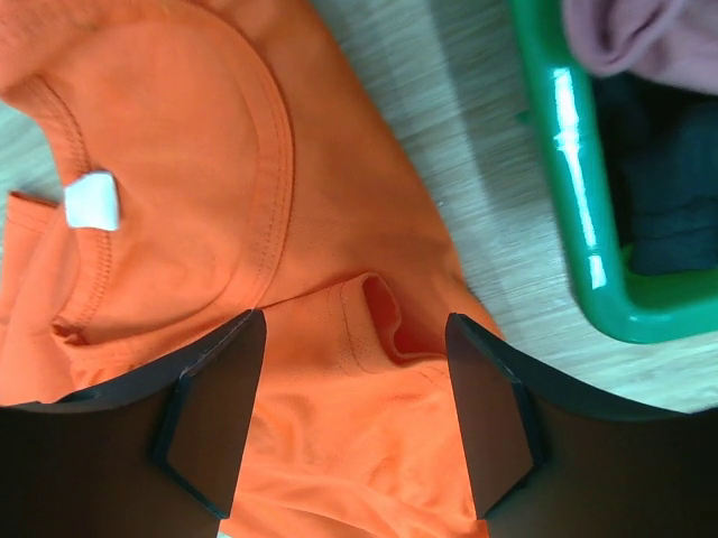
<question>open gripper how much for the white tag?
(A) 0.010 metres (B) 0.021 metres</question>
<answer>B</answer>
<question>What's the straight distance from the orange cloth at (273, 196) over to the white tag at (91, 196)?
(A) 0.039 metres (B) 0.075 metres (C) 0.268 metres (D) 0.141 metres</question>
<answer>B</answer>
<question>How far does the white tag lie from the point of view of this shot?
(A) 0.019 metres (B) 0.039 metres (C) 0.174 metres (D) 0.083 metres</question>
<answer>C</answer>
